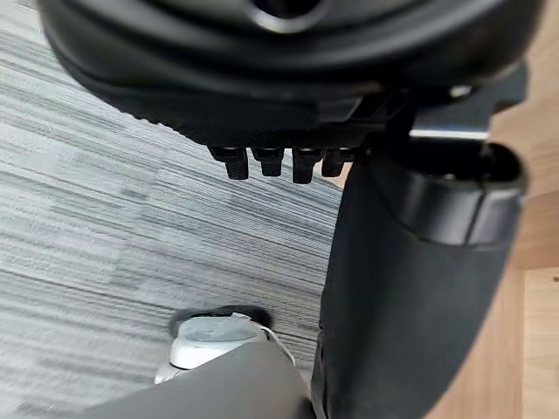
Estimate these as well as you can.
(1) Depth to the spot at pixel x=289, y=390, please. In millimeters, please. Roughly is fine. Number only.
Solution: 124
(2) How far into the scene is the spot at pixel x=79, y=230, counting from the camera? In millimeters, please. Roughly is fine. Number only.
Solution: 497
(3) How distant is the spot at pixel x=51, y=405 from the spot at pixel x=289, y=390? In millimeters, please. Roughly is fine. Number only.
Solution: 558
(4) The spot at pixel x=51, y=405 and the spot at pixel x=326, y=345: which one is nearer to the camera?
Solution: spot at pixel x=326, y=345
